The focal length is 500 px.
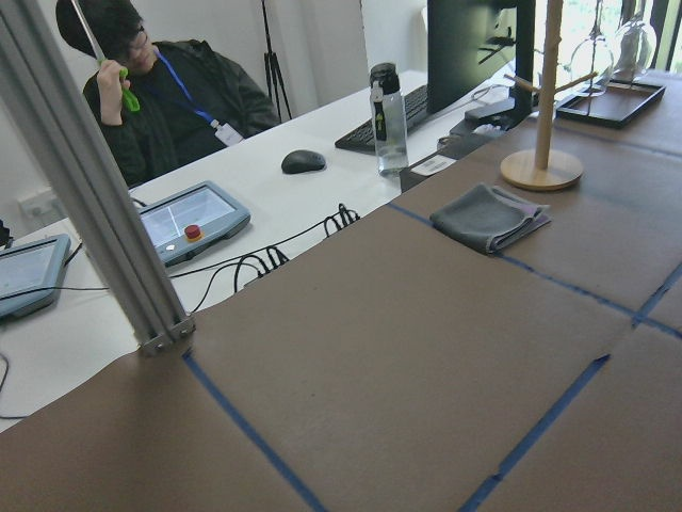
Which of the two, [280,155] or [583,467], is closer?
[583,467]

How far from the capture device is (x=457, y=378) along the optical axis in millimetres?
518

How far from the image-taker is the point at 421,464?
44.8cm

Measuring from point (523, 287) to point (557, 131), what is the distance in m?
0.47

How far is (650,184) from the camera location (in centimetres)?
75.4

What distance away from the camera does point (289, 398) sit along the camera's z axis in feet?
1.73

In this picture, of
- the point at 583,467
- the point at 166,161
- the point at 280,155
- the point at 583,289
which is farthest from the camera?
the point at 166,161

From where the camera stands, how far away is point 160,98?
4.734 feet

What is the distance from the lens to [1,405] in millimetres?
713

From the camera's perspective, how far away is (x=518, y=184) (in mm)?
788

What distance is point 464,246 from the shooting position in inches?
27.27

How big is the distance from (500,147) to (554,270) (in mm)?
357

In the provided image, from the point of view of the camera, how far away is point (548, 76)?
2.341 feet

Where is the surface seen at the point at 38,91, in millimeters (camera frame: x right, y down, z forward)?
(-257, -142, 419)

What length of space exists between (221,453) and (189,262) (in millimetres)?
509

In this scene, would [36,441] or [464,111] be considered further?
[464,111]

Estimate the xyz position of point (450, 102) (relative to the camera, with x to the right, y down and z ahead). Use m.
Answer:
(0.225, -0.322, 1.024)

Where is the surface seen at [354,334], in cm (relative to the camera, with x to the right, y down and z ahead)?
(1.5, 9.0, 58.9)

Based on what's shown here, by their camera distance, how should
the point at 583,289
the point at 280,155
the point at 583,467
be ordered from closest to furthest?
1. the point at 583,467
2. the point at 583,289
3. the point at 280,155

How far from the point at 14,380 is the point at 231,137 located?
94.7cm

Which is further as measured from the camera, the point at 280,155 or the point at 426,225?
the point at 280,155

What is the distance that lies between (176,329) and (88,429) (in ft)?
0.46

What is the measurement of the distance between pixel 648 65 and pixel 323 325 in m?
0.94
